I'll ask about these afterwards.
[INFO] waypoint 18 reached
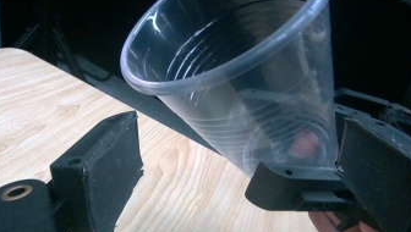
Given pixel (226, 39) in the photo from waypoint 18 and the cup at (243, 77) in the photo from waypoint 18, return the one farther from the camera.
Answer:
pixel (226, 39) in the photo from waypoint 18
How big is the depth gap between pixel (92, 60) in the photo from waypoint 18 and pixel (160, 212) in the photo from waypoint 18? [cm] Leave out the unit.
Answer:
111.2
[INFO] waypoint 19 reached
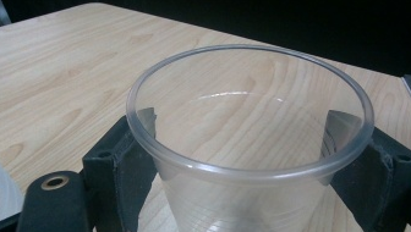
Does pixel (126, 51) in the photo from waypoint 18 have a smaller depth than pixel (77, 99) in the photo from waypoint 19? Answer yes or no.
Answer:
yes
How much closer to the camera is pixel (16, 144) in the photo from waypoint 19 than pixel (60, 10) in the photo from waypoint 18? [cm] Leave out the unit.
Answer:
110.4
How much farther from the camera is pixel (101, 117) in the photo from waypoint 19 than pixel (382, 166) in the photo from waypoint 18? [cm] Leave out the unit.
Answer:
14.1
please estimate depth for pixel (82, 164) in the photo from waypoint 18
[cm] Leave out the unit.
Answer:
7.3
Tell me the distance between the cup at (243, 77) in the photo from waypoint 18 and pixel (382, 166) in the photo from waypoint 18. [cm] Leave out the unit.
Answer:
5.7
